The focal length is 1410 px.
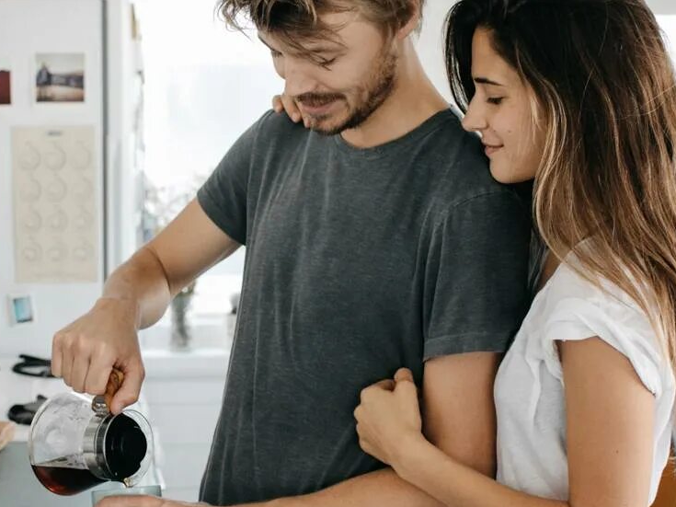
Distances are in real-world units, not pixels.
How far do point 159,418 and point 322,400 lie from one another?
320cm

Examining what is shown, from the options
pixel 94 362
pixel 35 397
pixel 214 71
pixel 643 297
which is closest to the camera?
pixel 643 297

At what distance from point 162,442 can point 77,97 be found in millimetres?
1261

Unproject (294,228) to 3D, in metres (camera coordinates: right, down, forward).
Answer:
(-0.06, -0.03, 1.78)

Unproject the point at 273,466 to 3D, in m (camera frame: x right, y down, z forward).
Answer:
(-0.08, 0.27, 1.76)

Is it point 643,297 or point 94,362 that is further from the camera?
point 94,362

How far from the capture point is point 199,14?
17.3 ft

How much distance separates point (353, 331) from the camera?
5.59 ft

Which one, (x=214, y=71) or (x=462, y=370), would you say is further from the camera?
(x=214, y=71)

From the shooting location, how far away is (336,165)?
5.69 ft

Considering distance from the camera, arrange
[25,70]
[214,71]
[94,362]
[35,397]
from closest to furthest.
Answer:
[94,362], [35,397], [25,70], [214,71]

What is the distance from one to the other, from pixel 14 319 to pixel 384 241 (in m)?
2.73

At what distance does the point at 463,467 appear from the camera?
157 cm

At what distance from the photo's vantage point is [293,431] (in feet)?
5.72

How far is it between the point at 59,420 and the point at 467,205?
0.60m

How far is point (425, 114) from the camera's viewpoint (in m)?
1.71

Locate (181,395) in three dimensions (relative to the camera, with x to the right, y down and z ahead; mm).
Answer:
(-545, 494, 4870)

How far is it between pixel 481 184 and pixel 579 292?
186mm

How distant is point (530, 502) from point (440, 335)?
204mm

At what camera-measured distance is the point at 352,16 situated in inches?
62.7

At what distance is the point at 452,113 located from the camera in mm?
1697

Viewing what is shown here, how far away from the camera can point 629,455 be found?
1491 millimetres

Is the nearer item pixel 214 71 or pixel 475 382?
pixel 475 382
